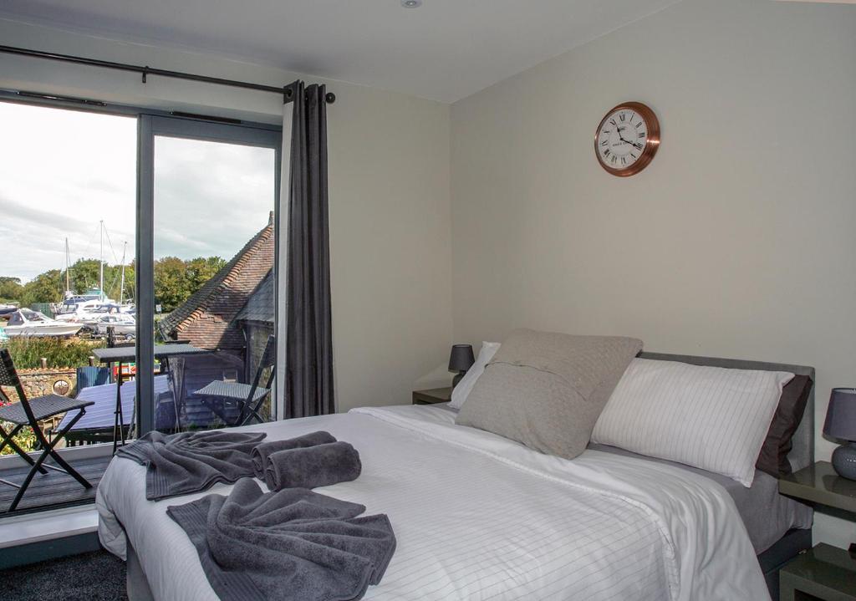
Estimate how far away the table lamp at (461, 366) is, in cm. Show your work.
Endpoints: (459, 343), (452, 389)
Physical span ≈ 30.7 cm
Span in pixels = √((459 - 452)² + (389 - 343)²) = 47 px
Focal length ≈ 570 px
Distance from the camera = focal length · physical span / span in pixels = 570 · 30.7 / 47 = 372.3 cm
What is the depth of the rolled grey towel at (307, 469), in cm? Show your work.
Endpoints: (264, 474), (361, 459)
Physical span ≈ 31.8 cm
Span in pixels = √((361 - 264)² + (474 - 459)²) = 98 px
Distance from the camera = focal length · physical span / span in pixels = 570 · 31.8 / 98 = 185.0 cm
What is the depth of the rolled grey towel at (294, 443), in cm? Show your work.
Endpoints: (255, 467), (328, 432)
Physical span ≈ 29.0 cm
Span in pixels = √((328 - 255)² + (467 - 432)²) = 81 px
Distance from the camera = focal length · physical span / span in pixels = 570 · 29.0 / 81 = 204.1 cm
